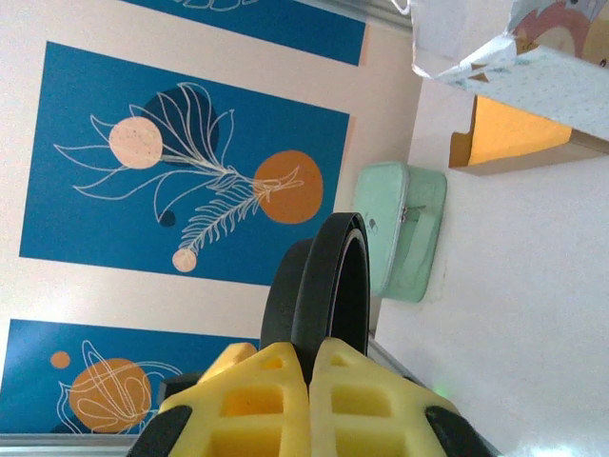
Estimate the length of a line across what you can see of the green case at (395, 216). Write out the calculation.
Real span ≈ 23.8 cm
Endpoints: (382, 296), (405, 164)
Span in the image = √((405 − 382)² + (296 − 164)²) = 134 px
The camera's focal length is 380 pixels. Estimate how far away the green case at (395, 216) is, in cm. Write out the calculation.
Distance = focal length × real span ÷ span in the image = 380 × 23.8 ÷ 134 = 67.5 cm
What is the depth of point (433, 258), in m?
0.677
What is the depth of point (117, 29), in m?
0.714
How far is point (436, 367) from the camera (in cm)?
62.4
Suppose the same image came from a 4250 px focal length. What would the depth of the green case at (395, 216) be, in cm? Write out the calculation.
Distance = focal length × real span ÷ span in the image = 4250 × 23.8 ÷ 134 = 754.9 cm
